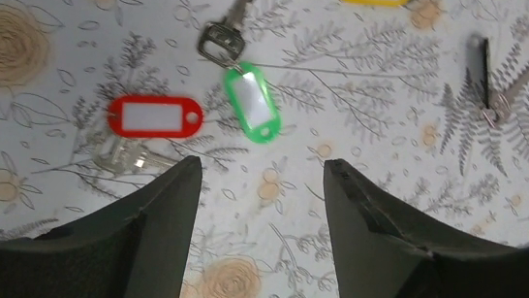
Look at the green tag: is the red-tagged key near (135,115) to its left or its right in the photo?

left

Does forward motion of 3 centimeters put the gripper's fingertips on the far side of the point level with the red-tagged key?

no

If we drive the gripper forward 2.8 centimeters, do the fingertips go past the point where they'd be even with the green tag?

no

